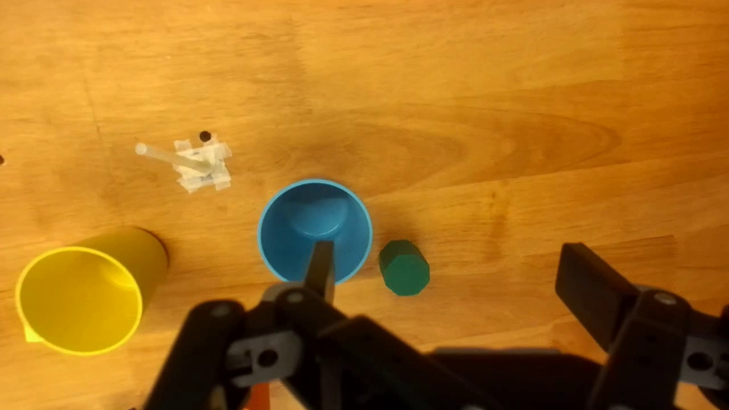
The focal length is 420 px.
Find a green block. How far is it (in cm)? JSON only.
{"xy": [405, 270], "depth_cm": 34.2}
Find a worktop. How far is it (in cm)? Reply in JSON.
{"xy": [540, 142], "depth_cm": 36.9}
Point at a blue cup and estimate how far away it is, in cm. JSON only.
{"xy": [304, 221], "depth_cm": 36.3}
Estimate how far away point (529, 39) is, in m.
0.347
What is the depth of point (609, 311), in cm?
12.7
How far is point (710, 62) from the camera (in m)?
0.367
